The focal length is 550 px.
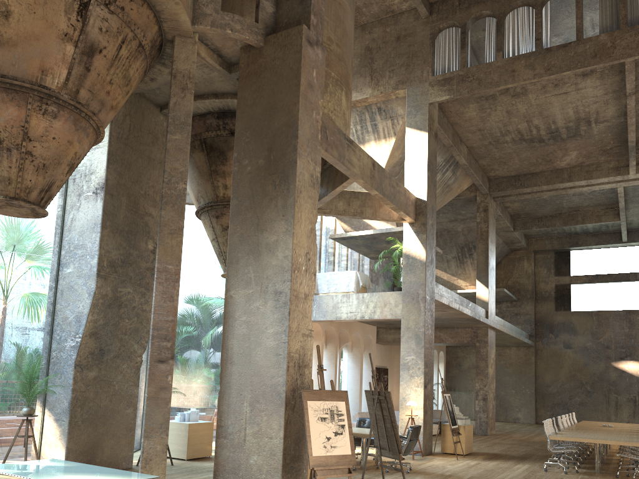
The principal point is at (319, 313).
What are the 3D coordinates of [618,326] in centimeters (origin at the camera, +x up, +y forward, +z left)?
(-61, 2600, -1419)

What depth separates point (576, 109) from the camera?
15070 mm

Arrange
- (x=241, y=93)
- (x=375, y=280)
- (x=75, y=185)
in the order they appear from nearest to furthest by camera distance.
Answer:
(x=241, y=93) → (x=75, y=185) → (x=375, y=280)

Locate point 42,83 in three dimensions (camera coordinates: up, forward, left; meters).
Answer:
(2.68, 6.41, 3.24)

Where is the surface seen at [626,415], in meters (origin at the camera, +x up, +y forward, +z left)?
(-4.73, 25.39, -14.20)

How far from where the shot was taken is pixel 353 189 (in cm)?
1678

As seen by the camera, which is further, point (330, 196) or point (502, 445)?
point (502, 445)

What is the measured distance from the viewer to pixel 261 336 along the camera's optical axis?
7.17m

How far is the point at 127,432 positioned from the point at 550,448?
829cm

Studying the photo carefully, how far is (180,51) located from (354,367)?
1395 centimetres

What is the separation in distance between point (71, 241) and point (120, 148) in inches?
68.9

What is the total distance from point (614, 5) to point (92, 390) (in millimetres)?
13633

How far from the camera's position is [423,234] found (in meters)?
13.6

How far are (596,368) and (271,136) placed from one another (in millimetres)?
23869

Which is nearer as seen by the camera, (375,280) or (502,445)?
(502,445)

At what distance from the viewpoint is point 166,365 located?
7124 mm

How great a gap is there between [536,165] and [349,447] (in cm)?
1560

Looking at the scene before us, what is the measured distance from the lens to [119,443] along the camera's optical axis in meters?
9.34

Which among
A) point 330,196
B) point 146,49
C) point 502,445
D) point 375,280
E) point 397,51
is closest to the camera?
point 146,49

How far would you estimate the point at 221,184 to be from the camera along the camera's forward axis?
10.2 meters

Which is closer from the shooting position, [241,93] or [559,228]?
[241,93]

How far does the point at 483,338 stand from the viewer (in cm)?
1971

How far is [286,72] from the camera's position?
7538 mm
